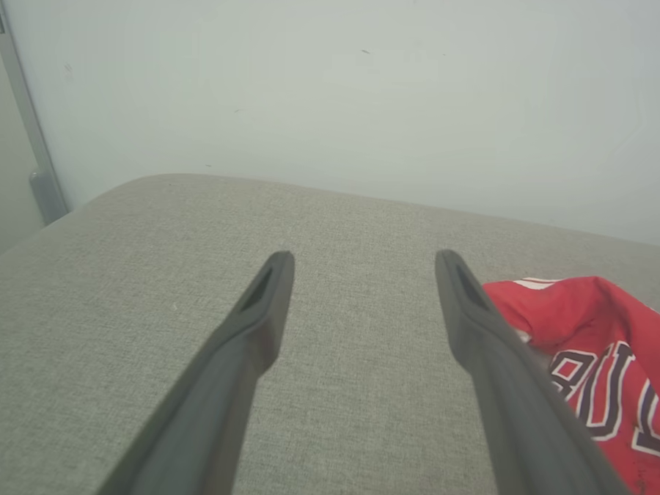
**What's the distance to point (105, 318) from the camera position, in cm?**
Around 27.6 centimetres

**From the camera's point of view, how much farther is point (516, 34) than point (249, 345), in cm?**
Around 39.4 centimetres

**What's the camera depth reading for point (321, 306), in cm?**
Around 28.6 centimetres

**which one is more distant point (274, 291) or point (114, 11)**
Point (114, 11)

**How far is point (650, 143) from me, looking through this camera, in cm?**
Around 49.9 centimetres

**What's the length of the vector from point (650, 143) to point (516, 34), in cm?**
Around 28.4 centimetres

